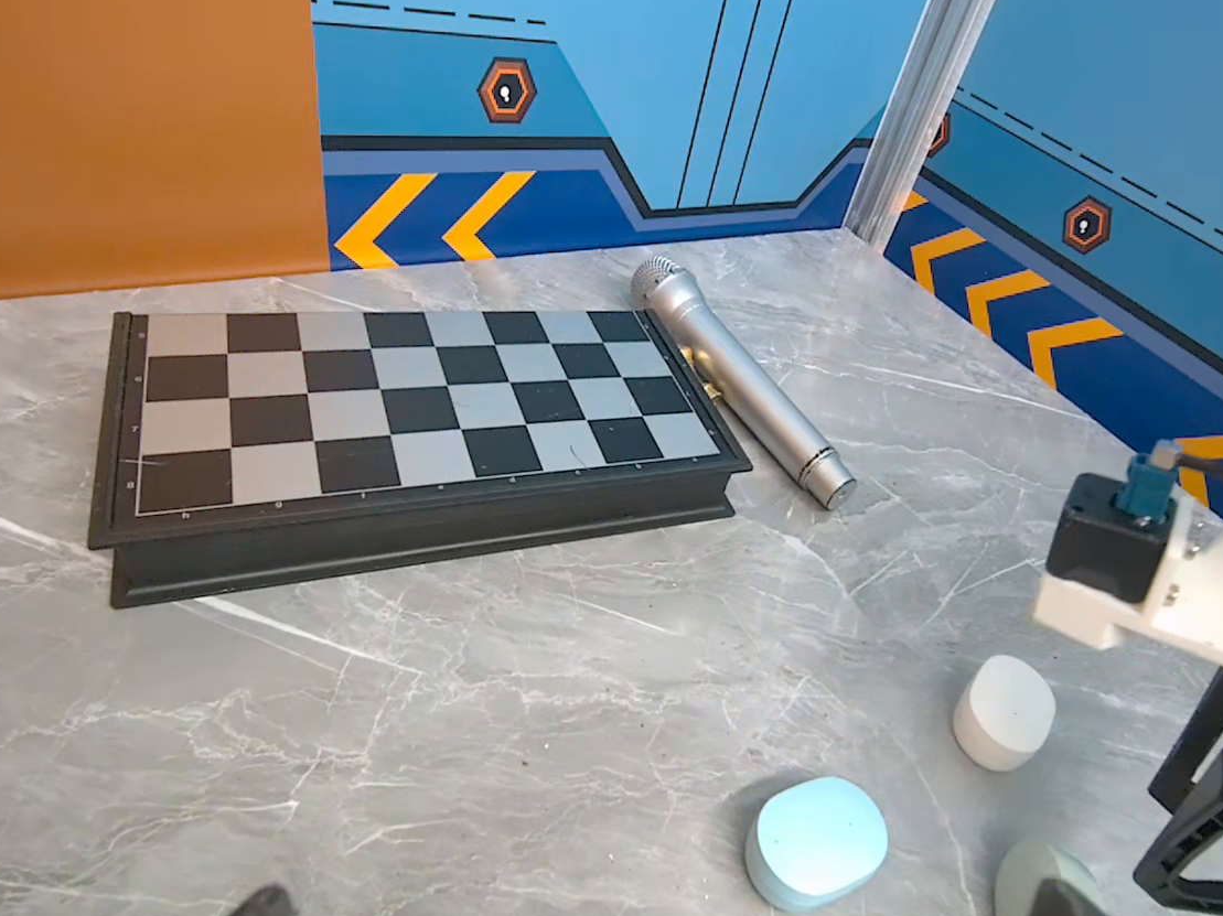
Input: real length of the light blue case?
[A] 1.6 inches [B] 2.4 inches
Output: [B] 2.4 inches
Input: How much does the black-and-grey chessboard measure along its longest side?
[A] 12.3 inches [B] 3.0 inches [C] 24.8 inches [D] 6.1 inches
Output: [A] 12.3 inches
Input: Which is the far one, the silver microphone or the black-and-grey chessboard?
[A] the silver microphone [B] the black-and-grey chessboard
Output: [A] the silver microphone
